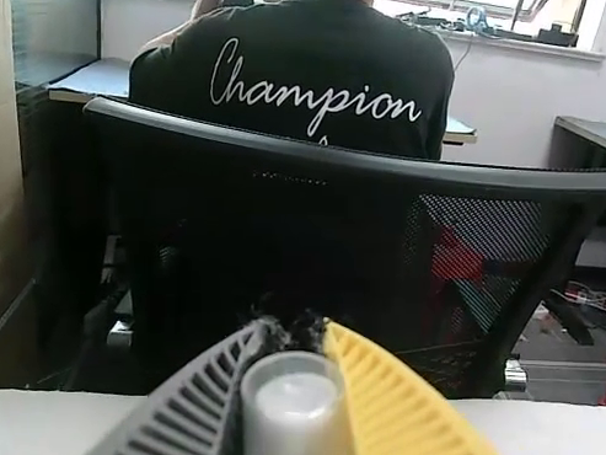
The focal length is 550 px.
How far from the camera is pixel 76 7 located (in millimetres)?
1664

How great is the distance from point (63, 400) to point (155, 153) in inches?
8.13

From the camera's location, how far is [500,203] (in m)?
0.486

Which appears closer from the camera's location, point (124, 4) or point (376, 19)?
point (376, 19)

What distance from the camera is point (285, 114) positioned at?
712 millimetres

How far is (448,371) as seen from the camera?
0.662 m

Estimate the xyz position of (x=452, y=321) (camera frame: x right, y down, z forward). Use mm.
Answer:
(164, 103, 600)

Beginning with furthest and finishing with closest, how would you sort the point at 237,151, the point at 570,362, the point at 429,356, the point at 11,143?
the point at 570,362, the point at 11,143, the point at 429,356, the point at 237,151

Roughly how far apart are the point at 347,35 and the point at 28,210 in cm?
103.3

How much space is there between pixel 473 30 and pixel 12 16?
4.696 ft

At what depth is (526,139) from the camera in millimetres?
2071

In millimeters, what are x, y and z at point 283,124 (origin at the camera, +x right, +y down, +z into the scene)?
(-25, -133, 717)

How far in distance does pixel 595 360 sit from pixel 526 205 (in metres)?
1.617

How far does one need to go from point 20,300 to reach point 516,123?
1.727m

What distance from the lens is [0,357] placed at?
1.310 m

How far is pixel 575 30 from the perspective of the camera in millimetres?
1964

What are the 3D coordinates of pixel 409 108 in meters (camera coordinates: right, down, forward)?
(0.142, -0.158, 0.730)

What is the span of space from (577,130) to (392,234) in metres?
1.685

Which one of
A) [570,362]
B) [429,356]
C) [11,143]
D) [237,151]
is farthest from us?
[570,362]

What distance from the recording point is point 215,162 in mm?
462

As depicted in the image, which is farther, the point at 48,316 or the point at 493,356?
the point at 48,316

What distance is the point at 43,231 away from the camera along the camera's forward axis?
59.73 inches

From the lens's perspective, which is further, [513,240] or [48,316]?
[48,316]
